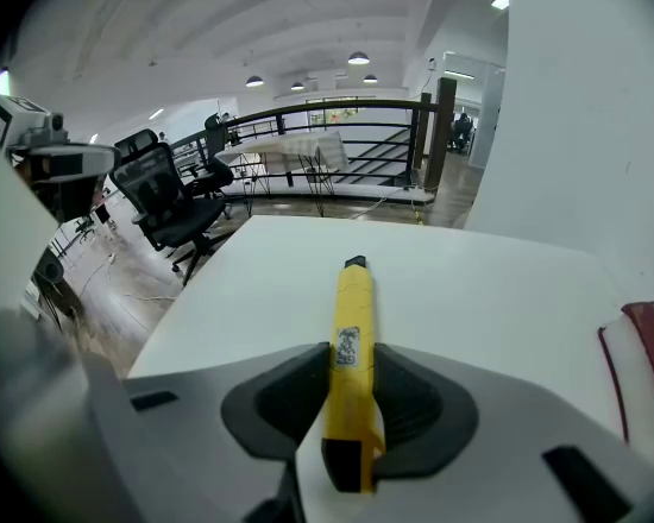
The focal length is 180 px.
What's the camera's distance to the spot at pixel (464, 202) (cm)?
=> Roughly 183.8cm
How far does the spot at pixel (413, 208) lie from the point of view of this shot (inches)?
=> Roughly 68.6in
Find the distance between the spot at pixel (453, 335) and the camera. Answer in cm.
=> Roughly 11.2cm
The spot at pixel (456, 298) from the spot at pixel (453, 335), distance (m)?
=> Roughly 0.037m
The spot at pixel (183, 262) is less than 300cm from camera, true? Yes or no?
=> Yes
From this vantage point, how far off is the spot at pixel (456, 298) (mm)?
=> Roughly 133mm
